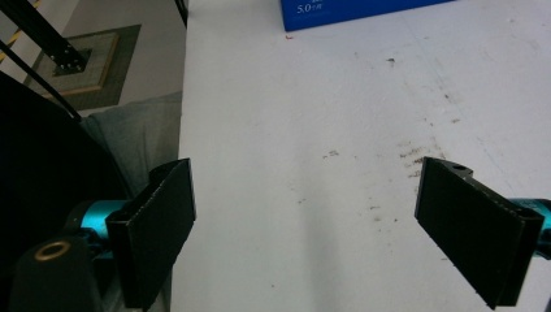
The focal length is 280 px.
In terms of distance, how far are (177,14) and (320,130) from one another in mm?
1623

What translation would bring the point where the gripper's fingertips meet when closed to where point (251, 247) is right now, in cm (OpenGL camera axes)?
(-3.0, -7.5, -13.7)

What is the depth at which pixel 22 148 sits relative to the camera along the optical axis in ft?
1.036

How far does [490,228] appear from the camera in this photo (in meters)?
0.068

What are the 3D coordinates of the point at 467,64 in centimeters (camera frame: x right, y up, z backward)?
(21.4, 10.2, -31.2)

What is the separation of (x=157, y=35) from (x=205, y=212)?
154.0cm

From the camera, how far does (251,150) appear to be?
0.300 meters

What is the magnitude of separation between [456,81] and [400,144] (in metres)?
0.105

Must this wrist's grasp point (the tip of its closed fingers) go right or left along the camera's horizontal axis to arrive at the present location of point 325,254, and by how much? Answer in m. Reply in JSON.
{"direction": "right", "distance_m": 0.033}

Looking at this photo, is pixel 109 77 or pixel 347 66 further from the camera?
pixel 109 77

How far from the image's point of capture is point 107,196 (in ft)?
1.204

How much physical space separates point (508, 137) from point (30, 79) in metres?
1.950

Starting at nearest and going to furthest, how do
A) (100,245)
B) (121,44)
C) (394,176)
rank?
1. (100,245)
2. (394,176)
3. (121,44)

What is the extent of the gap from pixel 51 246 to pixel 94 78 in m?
1.623

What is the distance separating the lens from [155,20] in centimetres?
160.7

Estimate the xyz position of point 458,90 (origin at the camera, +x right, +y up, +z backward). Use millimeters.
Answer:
(194, 69, -297)

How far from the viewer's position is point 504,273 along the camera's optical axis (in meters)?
0.064

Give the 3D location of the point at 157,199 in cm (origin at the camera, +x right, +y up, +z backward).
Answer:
(-3.1, -1.2, -7.5)

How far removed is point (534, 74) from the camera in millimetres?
293

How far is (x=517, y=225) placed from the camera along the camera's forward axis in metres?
0.061

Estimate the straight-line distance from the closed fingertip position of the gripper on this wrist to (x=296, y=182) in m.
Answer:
0.163

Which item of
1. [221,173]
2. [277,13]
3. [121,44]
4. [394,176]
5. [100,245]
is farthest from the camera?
[121,44]

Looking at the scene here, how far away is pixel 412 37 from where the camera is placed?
1.135 ft

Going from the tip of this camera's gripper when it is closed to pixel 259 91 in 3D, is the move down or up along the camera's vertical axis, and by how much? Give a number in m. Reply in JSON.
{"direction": "up", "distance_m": 0.083}

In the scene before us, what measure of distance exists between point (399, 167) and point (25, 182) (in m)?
0.379

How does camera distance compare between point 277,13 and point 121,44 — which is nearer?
point 277,13

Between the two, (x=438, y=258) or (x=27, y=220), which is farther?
(x=27, y=220)
